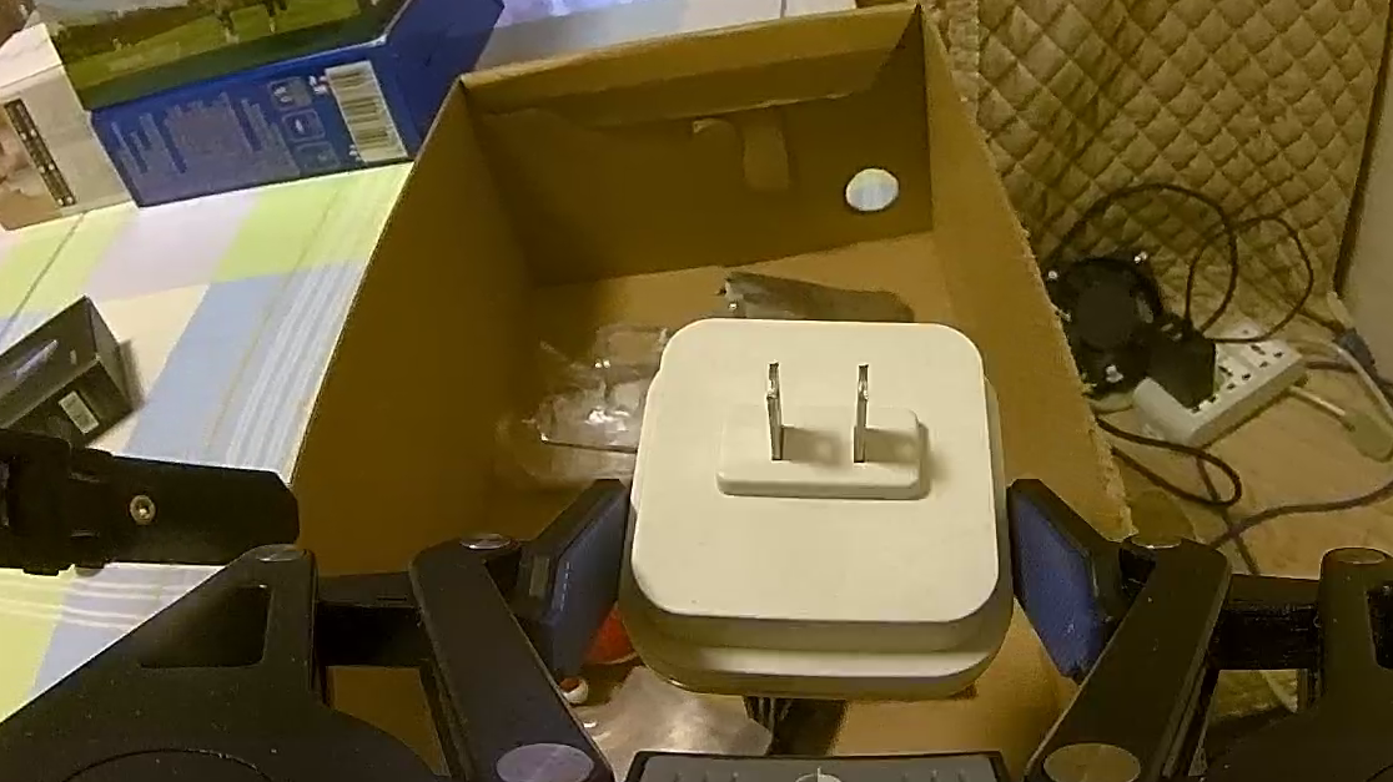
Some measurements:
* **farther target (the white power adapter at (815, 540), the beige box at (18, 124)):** The beige box
